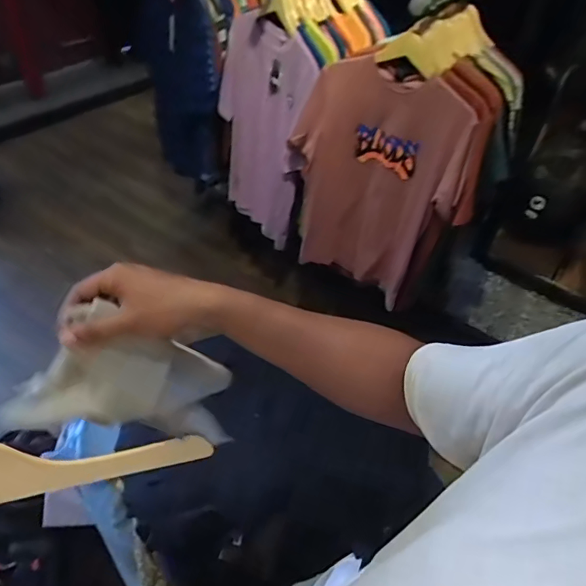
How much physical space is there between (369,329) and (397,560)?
211 mm

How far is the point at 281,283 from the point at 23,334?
3.557 feet

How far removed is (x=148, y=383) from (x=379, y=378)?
0.761ft

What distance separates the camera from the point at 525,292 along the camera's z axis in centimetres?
211.9

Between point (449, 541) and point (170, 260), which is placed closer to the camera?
point (449, 541)

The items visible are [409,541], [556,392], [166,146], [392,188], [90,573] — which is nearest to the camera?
[556,392]

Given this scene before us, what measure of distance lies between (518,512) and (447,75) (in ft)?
3.48

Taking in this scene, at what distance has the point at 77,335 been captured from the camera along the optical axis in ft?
1.41

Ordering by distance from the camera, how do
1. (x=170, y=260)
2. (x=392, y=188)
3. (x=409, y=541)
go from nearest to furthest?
(x=409, y=541) → (x=392, y=188) → (x=170, y=260)

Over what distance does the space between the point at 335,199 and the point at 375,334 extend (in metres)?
1.04

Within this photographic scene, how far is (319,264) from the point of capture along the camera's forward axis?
5.539 feet

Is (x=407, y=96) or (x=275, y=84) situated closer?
(x=407, y=96)

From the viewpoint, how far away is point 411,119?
1.22 meters

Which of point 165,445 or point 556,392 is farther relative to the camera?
point 165,445

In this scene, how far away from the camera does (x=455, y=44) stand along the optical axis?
1244mm

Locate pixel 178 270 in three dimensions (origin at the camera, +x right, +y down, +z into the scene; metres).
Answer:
(-0.560, -0.112, 2.307)

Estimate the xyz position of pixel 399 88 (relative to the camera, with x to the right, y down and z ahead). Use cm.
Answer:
(26.4, -50.9, 118.0)

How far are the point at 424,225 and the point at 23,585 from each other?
1.34 metres

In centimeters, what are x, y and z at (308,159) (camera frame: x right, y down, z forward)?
(4.5, -40.0, 142.2)

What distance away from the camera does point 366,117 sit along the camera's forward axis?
1291 mm

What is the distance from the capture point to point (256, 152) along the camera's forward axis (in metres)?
1.78

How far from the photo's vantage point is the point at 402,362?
0.48 meters

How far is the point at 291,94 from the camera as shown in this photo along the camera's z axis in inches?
61.05
